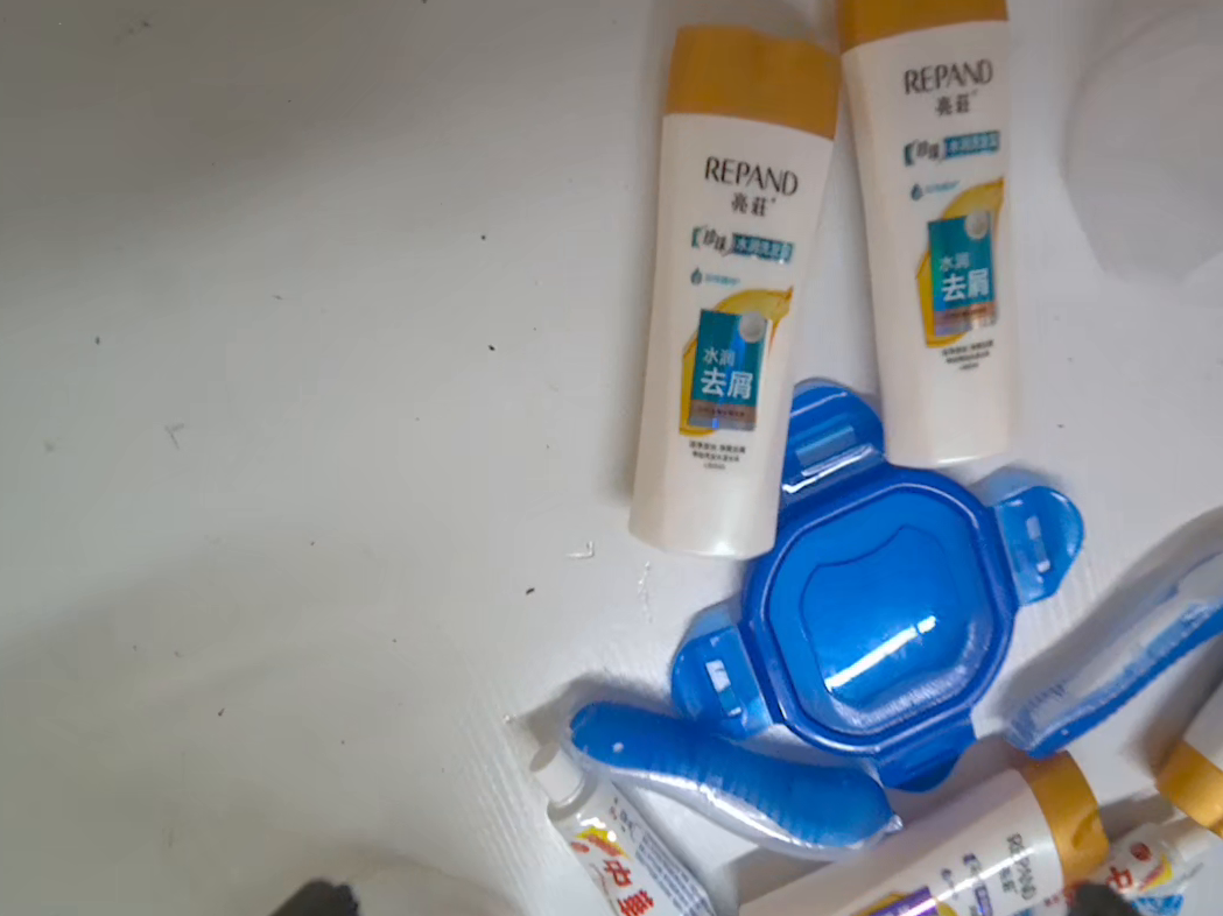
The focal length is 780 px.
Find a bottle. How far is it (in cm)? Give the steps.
Pixel: (747, 131)
Endpoints: (653, 281), (795, 301)
Size in the image = sqrt((795 - 653)^2 + (301 - 281)^2) = 143 px
Real size ≈ 3.5 cm
Distance = focal length * real size / size in the image = 780 * 3.5 / 143 = 19.1 cm
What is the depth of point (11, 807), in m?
0.208
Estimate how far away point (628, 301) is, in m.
0.207
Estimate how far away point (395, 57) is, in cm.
18.4
